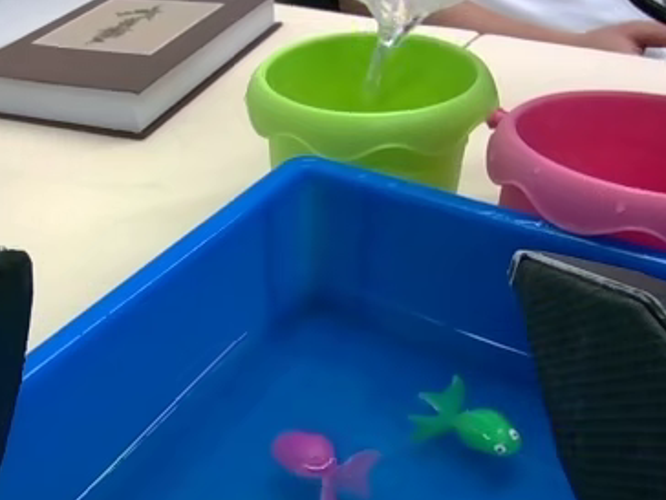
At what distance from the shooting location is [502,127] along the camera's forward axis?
30.2 centimetres

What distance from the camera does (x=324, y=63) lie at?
0.39 metres

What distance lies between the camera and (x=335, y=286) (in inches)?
12.83

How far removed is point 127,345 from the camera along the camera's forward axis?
0.773 feet

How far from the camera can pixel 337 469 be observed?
25.4cm

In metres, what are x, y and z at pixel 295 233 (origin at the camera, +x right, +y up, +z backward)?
(-0.017, 0.007, -0.309)

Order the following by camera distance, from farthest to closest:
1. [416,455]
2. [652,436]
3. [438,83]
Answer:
[438,83]
[416,455]
[652,436]

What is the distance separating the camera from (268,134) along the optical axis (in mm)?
334

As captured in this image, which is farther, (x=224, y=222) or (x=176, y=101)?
(x=176, y=101)

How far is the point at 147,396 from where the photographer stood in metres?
0.26

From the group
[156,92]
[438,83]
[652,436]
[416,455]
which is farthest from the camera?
[156,92]

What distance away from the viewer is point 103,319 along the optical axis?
0.22m

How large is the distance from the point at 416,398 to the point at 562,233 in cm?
8.2

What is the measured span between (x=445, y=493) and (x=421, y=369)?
6.6 centimetres

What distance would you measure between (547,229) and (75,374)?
0.18m

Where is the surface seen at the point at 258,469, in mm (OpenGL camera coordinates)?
(-27, -80, -256)

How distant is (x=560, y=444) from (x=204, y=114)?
50.5 centimetres

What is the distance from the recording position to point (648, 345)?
0.07 metres

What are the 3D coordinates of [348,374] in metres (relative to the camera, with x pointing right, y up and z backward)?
(0.006, -0.052, -0.301)

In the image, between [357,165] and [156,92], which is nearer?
[357,165]

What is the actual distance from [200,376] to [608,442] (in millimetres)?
224

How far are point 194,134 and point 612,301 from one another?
0.48m
